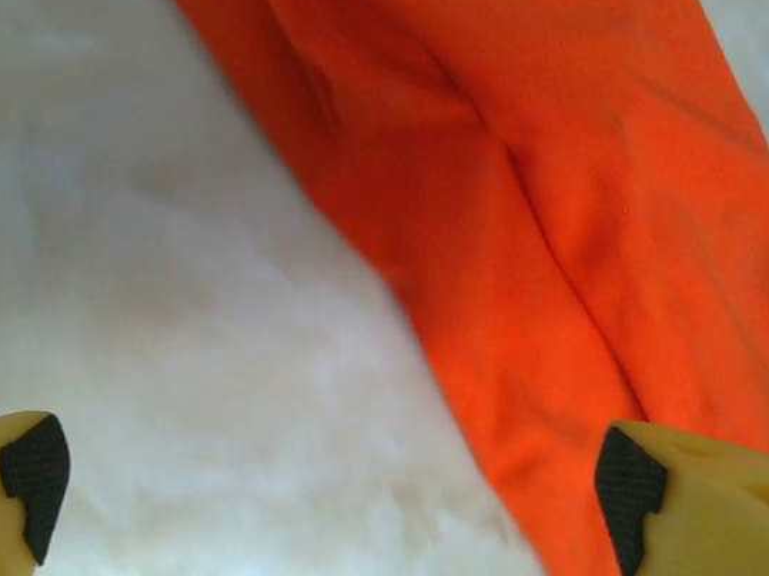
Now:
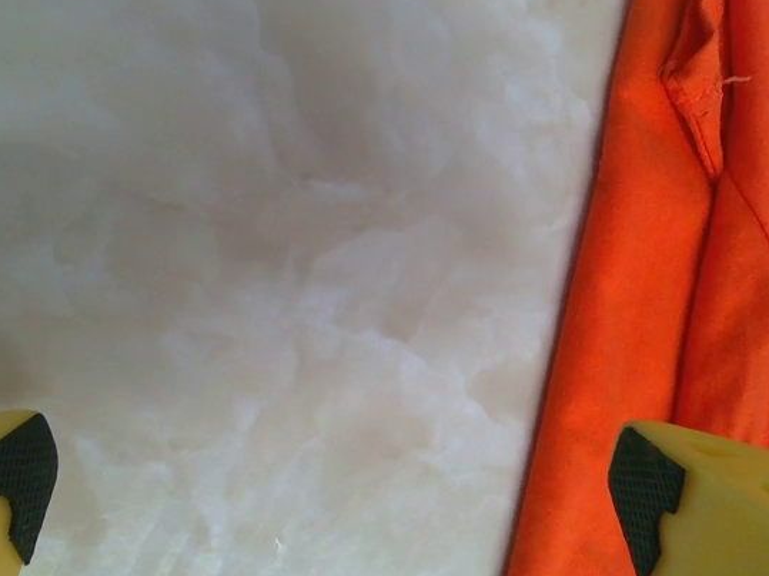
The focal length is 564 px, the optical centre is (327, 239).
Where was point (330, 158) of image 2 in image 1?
[53, 14]
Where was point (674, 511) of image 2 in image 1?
on the gripper
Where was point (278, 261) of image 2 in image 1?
[0, 121]
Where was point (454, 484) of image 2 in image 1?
[248, 350]
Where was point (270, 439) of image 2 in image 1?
[10, 302]
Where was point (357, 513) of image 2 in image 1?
[126, 378]
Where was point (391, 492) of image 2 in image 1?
[167, 357]
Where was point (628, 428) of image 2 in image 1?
on the gripper
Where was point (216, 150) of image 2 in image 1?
out of view
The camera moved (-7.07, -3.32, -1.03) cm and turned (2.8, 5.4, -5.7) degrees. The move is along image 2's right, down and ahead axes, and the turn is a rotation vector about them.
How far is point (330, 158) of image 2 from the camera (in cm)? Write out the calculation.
Same point in image 1: (53, 14)
Lens distortion: small
Corrected for the turn = (53, 14) rotated by (-2.8, -5.4, 5.7) degrees = (14, 6)
Shift in x = 14 - 330 = -316 px
Pixels from centre = 14 - 327 = -313 px
Depth = (focal length × move right - pixels from centre × move ahead) / shift = (564 × (-7.07) - (-313) × (-1.03)) / (-316) = (-3987.48 - 322.39) / (-316) = -4309.87 / (-316) = 13.6 cm
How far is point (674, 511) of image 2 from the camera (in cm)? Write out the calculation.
Same point in image 1: it moves with the camera, so can't triangulate
Depth by eye ≈ 7.9 cm
